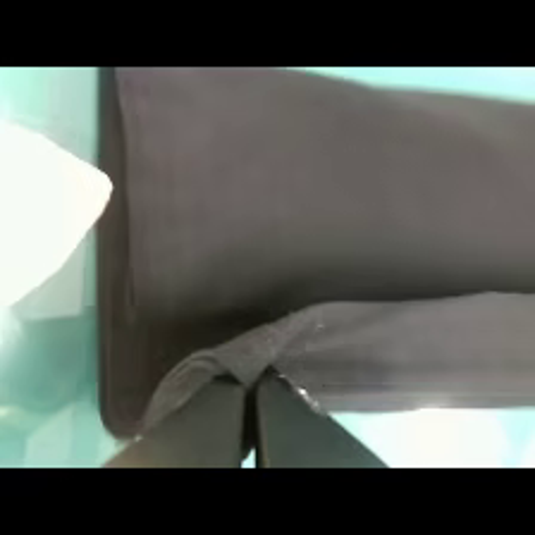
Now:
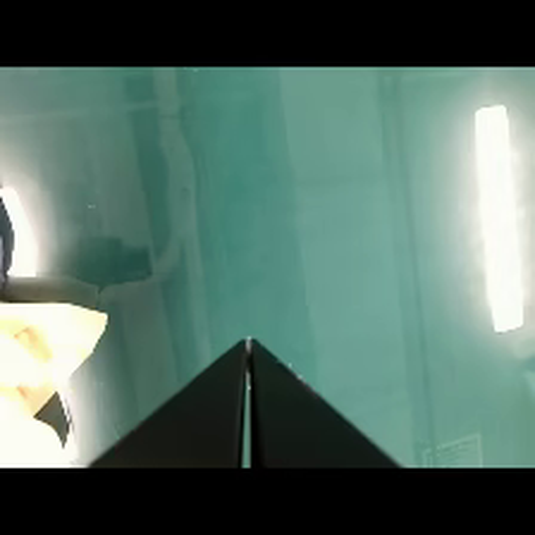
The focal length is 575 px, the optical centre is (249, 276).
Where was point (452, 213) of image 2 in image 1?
out of view
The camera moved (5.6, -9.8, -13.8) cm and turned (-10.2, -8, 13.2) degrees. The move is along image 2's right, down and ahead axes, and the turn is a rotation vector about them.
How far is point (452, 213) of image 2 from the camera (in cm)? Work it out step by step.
Same point in image 1: out of view, so can't triangulate
Depth: about 44.9 cm
